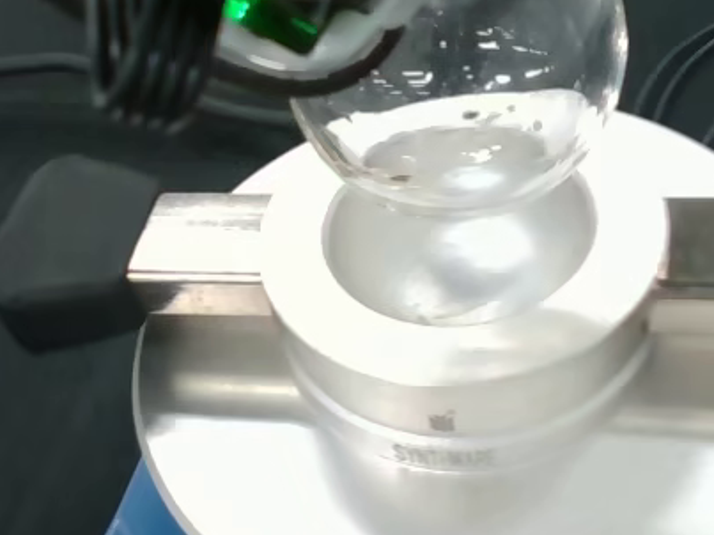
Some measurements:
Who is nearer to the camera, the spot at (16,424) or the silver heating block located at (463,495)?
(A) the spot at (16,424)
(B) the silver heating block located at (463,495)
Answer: B
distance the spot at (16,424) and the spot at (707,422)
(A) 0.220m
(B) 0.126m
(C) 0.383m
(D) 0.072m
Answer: A
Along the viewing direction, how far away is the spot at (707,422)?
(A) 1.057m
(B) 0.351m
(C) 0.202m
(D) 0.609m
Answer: C
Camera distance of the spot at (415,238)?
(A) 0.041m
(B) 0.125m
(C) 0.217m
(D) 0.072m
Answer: C
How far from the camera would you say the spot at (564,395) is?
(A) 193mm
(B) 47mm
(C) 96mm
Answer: A
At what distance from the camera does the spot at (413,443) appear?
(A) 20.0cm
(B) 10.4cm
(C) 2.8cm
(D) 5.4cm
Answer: A
